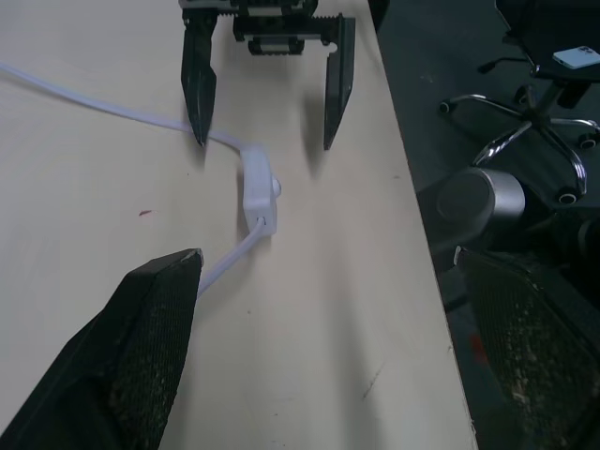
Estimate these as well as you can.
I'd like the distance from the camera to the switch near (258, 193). Somewhere near 19.0 cm.
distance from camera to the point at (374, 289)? I'd estimate 19.6 cm.
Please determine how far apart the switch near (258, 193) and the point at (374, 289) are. That's roughly 7.9 cm.
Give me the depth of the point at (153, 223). About 21.0 cm from the camera.
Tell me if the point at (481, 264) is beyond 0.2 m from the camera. nope
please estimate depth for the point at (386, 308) Depth: 19.0 cm.
